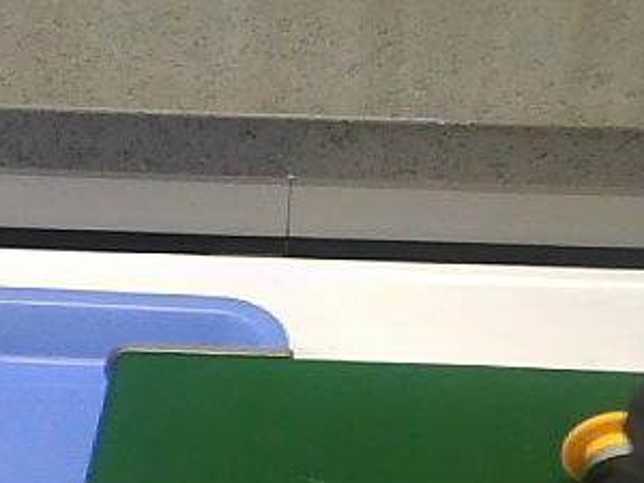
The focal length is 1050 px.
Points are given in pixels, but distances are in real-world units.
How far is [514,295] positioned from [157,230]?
0.211 m

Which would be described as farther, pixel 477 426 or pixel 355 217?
pixel 355 217

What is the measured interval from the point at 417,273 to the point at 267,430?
227 mm

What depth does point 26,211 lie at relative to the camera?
2.024 feet

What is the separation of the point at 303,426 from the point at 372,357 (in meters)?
0.139

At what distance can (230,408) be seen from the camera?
424mm

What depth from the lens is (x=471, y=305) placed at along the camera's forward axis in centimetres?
59.5

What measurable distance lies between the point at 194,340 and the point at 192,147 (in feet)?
0.386

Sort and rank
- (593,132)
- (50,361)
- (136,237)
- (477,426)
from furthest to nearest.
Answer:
(136,237) > (593,132) > (50,361) > (477,426)

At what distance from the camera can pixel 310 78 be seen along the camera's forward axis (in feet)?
2.041

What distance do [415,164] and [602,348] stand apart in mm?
141

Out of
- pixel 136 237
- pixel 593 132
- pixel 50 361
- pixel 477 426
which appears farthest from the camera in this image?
pixel 136 237

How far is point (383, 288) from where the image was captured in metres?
0.606

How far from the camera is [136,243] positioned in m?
0.634

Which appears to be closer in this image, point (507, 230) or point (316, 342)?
point (316, 342)

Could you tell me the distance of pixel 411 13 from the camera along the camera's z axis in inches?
27.96

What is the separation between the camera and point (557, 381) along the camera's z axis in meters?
0.449

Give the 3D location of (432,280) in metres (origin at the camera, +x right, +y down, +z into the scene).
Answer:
(0.064, 0.022, 0.615)

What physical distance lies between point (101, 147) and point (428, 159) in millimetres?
184

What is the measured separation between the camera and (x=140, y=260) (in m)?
0.618

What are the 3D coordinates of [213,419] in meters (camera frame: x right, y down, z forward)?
(-0.043, 0.071, 0.418)

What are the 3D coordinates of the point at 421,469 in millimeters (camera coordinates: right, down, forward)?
(38, 87, 403)

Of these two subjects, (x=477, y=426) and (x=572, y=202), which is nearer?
(x=477, y=426)
